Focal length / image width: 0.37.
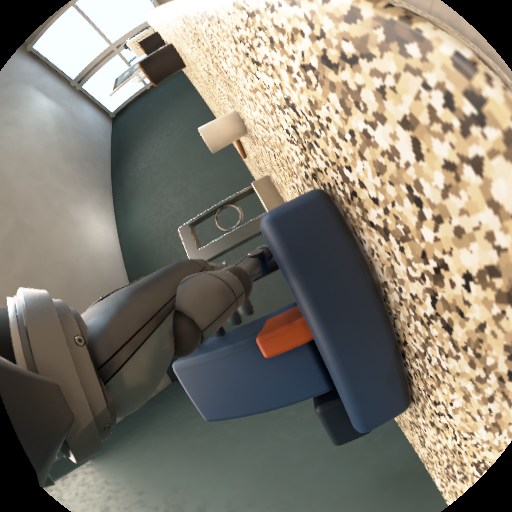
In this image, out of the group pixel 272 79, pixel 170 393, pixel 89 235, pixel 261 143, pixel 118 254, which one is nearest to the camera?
pixel 272 79

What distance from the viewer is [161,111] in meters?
2.219

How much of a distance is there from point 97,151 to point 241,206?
108.40 inches

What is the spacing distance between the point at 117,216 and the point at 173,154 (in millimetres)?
1143

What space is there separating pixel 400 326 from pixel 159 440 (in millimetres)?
1304

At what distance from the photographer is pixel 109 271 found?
1706 mm

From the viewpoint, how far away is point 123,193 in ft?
6.989

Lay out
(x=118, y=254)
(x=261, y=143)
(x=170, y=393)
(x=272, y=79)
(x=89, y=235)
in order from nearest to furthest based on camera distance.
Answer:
1. (x=272, y=79)
2. (x=261, y=143)
3. (x=170, y=393)
4. (x=89, y=235)
5. (x=118, y=254)

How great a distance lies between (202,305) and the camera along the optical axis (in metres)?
0.088

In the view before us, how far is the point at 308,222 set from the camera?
122 millimetres

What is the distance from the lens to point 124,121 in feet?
7.990

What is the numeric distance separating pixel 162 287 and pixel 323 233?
101 millimetres

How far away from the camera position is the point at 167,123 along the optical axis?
2136 mm

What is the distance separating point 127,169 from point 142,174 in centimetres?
43.4

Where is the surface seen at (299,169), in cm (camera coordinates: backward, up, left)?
(-16.7, 8.3, -4.2)

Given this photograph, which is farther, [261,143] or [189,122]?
[189,122]

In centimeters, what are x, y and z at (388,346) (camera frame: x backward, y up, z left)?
(-10.3, -6.5, -9.5)

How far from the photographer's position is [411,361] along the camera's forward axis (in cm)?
9.1

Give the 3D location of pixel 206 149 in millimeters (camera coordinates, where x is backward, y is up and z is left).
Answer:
(-1928, 1240, 576)

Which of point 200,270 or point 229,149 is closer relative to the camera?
point 200,270

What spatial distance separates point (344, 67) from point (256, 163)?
0.434 metres

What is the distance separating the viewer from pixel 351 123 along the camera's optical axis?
0.061 meters

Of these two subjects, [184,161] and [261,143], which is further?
[184,161]
